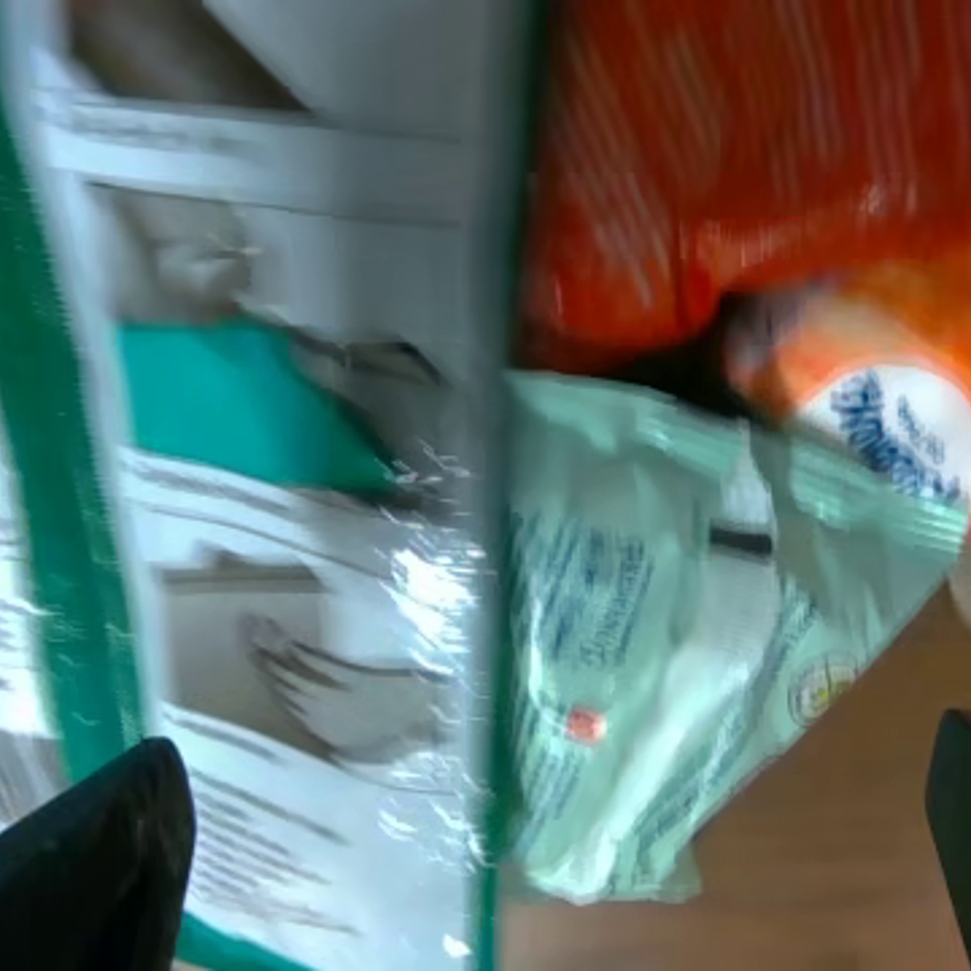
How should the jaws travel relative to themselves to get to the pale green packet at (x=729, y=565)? Move the gripper 2.8cm right, 0.5cm up and 4.3cm forward.
